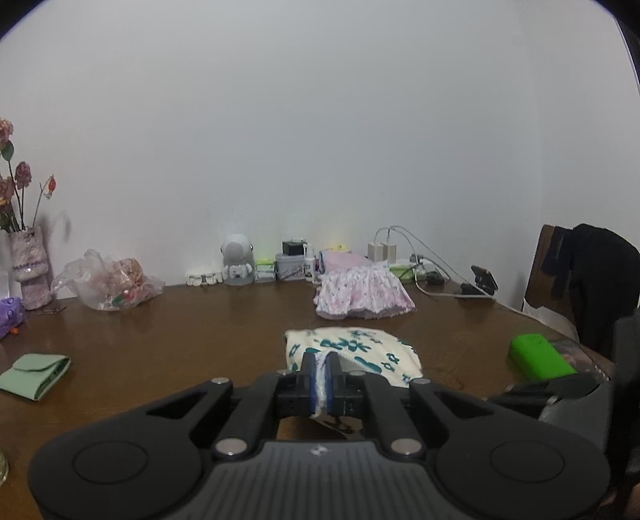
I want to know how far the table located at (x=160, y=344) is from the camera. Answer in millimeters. About 428 millimeters.
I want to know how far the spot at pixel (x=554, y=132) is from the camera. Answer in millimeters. About 861 millimeters.
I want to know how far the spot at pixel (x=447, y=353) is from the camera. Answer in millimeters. About 398 millimeters.
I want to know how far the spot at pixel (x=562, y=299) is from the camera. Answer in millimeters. About 716 millimeters.
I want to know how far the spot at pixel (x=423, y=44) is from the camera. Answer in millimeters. About 717 millimeters.
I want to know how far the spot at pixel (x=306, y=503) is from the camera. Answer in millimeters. About 43 millimeters.
